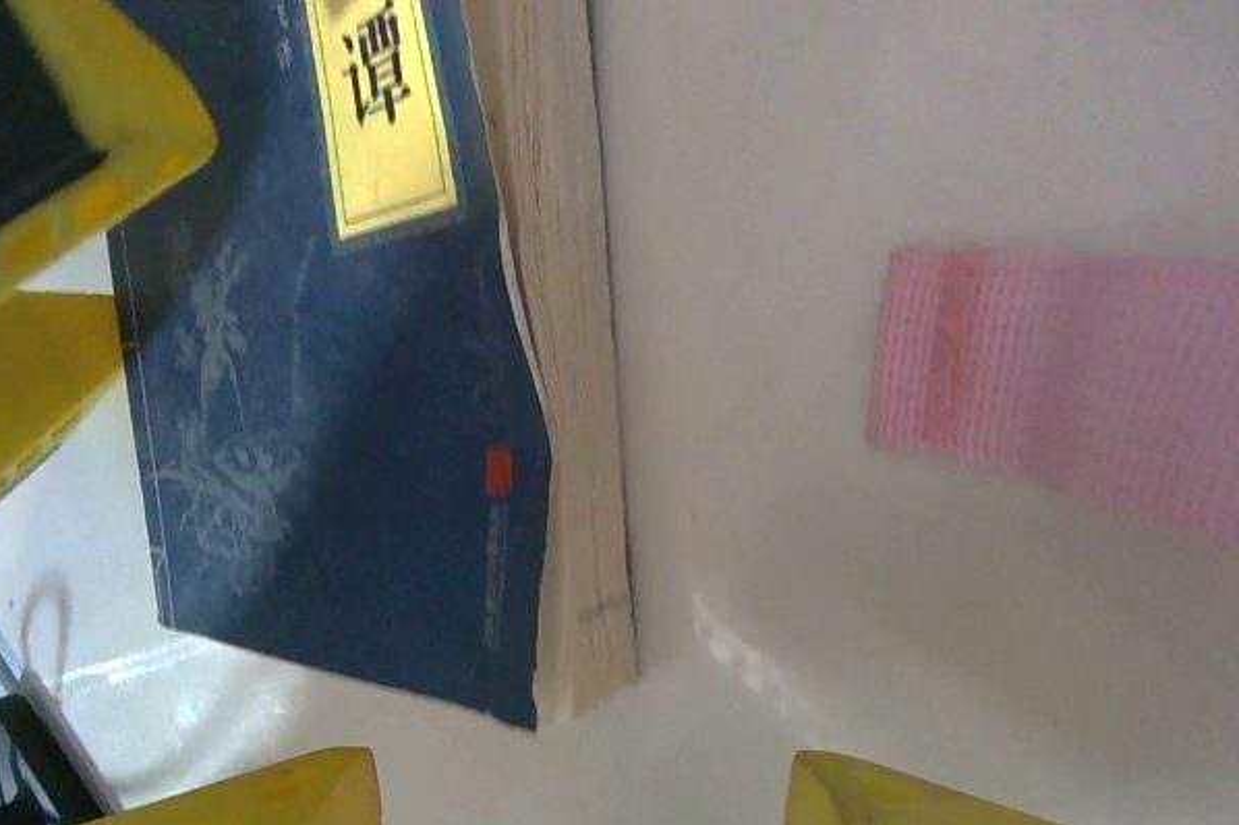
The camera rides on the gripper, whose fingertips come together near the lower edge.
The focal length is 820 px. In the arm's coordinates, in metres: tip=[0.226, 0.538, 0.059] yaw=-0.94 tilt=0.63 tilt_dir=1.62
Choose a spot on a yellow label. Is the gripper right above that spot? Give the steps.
Yellow label: pixel (390, 154)
Going straight down, the gripper lands at: (718, 681)
Offset right in the image ≈ -0.050 m
Offset up in the image ≈ 0.082 m
Image right, in the arm's axes = (cos(yaw), sin(yaw)) = (cos(-0.94), sin(-0.94)) = (0.590, -0.808)
Image up, in the arm's axes = (-sin(yaw), cos(yaw)) = (0.808, 0.590)
Move = offset right × image right + offset up × image up = -0.050 × (0.590, -0.808) + 0.082 × (0.808, 0.590) = (0.037, 0.089) m
Goal = tip + move = (0.226, 0.538) + (0.037, 0.089) = (0.263, 0.627) m
Distance to move = √(0.037² + 0.089²) = 0.096 m
Lined up (within 0.02 m)? 0.096 ≥ 0.02, so no
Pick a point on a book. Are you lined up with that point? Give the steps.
Book: pixel (365, 316)
Going straight down, the gripper lands at: (718, 681)
Offset right in the image ≈ -0.058 m
Offset up in the image ≈ 0.057 m
Image right, in the arm's axes = (cos(yaw), sin(yaw)) = (cos(-0.94), sin(-0.94)) = (0.590, -0.808)
Image up, in the arm's axes = (-sin(yaw), cos(yaw)) = (0.808, 0.590)
Move = offset right × image right + offset up × image up = -0.058 × (0.590, -0.808) + 0.057 × (0.808, 0.590) = (0.012, 0.080) m
Goal = tip + move = (0.226, 0.538) + (0.012, 0.080) = (0.238, 0.618) m
Distance to move = √(0.012² + 0.080²) = 0.081 m
Lined up (within 0.02 m)? 0.081 ≥ 0.02, so no
